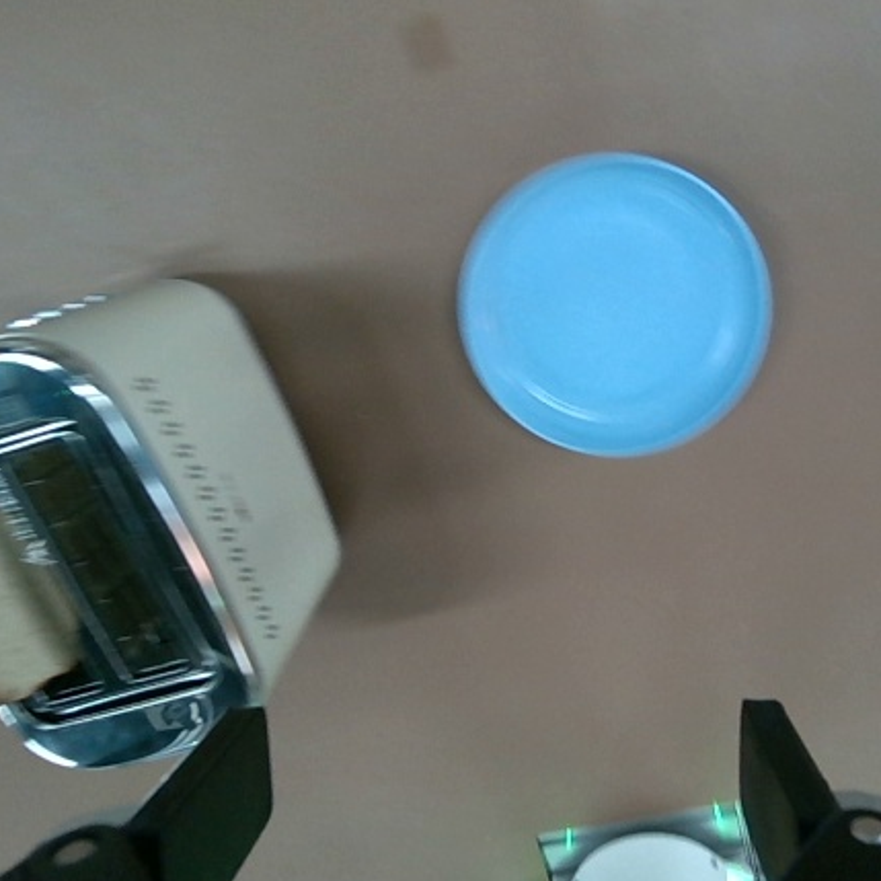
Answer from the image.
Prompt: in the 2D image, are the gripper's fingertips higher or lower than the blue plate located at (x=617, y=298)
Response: lower

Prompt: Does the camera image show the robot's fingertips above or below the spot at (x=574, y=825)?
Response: above

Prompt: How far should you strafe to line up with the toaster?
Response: left 0.204 m

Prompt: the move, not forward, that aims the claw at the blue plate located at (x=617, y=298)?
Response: right 0.047 m, up 0.110 m

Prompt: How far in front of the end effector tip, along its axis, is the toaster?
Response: 0.227 m

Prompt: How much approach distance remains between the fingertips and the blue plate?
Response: 0.379 m

